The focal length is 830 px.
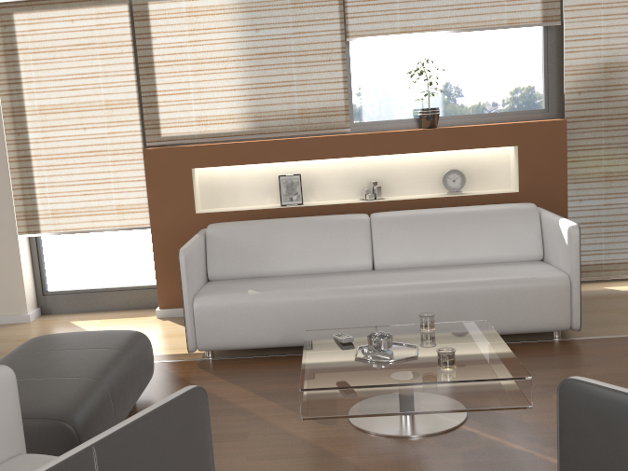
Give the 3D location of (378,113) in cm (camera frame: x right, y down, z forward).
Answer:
(47, -88, 602)

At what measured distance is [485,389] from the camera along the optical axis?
3202 mm

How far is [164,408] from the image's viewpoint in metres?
2.06

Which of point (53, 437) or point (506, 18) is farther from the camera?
point (506, 18)

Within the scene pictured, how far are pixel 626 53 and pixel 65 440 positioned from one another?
4485 mm

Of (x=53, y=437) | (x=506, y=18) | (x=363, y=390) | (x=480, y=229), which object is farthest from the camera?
(x=506, y=18)

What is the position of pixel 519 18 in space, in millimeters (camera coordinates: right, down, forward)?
(1376, -1454, 5648)

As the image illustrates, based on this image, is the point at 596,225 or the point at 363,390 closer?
the point at 363,390

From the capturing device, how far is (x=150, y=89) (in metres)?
5.75

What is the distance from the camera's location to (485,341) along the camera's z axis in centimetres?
370

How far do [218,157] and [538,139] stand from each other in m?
2.18

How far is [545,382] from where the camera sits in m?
4.01

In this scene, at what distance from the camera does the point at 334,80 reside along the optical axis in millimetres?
5725

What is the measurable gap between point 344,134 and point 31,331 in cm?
259

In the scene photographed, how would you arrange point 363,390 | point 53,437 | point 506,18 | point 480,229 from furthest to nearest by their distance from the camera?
point 506,18 > point 480,229 > point 363,390 > point 53,437

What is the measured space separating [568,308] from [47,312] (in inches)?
150

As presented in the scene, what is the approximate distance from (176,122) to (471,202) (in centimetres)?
213

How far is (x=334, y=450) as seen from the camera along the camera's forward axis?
335cm

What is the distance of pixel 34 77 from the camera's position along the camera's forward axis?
575cm

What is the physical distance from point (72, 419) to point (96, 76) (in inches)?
131

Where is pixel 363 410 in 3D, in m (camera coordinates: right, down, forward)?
(0.20, 0.69, 3.22)

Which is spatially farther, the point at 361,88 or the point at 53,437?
the point at 361,88

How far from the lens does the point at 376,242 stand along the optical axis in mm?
5196
